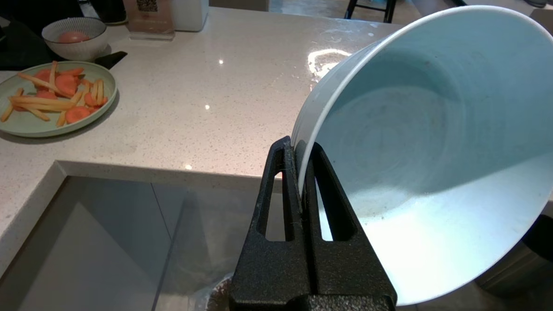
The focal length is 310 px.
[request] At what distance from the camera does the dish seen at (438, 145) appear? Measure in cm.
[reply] 21.2 cm
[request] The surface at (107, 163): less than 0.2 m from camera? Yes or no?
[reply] no
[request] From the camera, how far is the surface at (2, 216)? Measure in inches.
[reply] 14.7 in
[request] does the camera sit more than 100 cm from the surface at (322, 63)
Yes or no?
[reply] no
